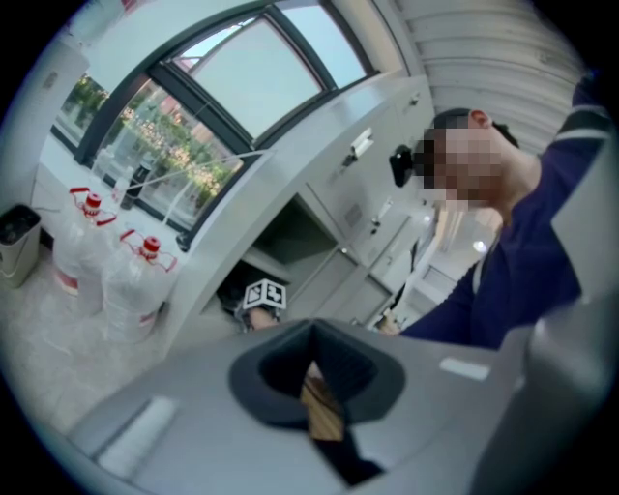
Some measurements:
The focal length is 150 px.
Please tell me the depth of pixel 220,218 as seen from the camera. In cm, please. A rough figure will do. Leave out the unit. -> 52
Pixel 250,184 — depth? In cm, please. A rough figure will do. Leave out the unit. -> 51
Estimate, in the real 3D scene, the distance from pixel 278,301 to pixel 239,191. In cm, please. A rough figure will do. Leave out the unit. -> 47
How far is pixel 239,191 from where the picture was taken? In cm, please. A rough figure will do. Leave out the unit. -> 56
Tell me by how much pixel 282,258 is farther from the camera than pixel 278,301. In cm, please. A rough figure will do. Leave out the unit. -> 27
Taking depth into account, what's the distance between pixel 435,267 and pixel 282,258? In cm, please. A rough figure will do. Leave out the unit. -> 699
What distance is pixel 435,267 from the camera at? In cm, please. A rough figure will do. Leave out the unit. -> 499
Quick one: depth of pixel 269,153? In cm, please. A rough figure will do. Leave out the unit. -> 67
